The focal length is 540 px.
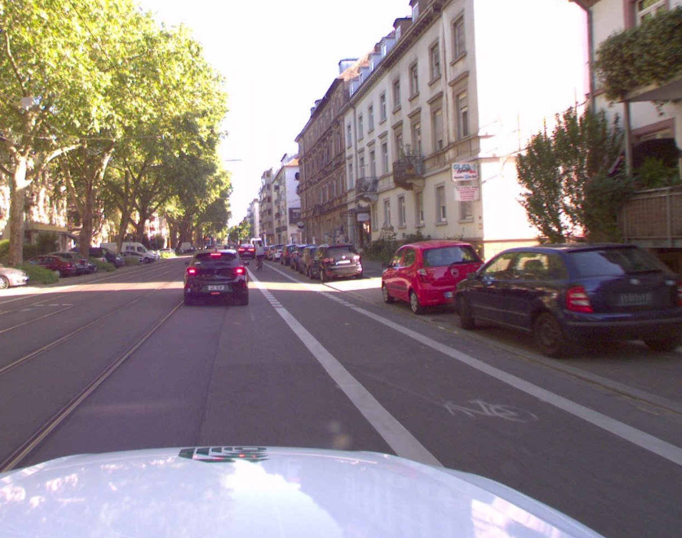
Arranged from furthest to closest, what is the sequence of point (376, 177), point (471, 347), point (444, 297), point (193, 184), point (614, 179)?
point (193, 184) > point (376, 177) > point (614, 179) > point (444, 297) > point (471, 347)

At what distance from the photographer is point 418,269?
12117 millimetres

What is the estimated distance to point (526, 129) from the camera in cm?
2334

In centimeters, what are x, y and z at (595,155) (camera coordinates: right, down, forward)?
(596, -282, 1496)

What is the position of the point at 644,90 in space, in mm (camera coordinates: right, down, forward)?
(6111, -3750, 12988)

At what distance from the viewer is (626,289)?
7.53 meters

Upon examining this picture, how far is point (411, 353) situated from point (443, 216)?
20816 millimetres

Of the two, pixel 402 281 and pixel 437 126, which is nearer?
pixel 402 281

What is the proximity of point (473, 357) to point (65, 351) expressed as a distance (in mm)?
5766

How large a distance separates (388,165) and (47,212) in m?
44.5

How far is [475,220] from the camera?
2396cm

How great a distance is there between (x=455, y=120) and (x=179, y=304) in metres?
16.4

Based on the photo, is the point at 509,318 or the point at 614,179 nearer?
the point at 509,318

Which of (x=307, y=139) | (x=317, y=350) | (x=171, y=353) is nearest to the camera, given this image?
(x=171, y=353)

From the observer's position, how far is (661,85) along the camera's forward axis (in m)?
12.7

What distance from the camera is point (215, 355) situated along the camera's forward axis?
7210 millimetres

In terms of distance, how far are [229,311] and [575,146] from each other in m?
9.69

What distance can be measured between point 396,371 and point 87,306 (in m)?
9.80

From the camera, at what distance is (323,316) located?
1175cm

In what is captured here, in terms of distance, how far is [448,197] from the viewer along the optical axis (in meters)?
26.9

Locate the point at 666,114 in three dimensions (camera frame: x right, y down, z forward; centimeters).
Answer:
(722, -358, 1442)

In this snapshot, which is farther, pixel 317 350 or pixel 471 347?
pixel 471 347

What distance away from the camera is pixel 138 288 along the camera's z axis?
19197 mm
